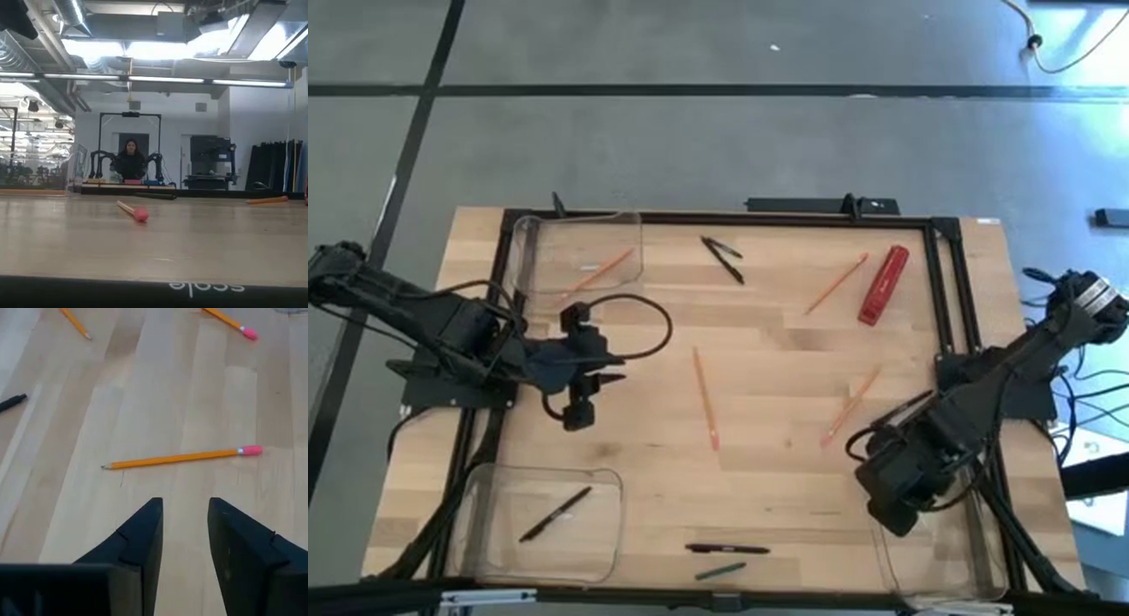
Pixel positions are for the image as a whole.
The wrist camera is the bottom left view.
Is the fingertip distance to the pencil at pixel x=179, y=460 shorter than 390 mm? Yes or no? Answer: yes
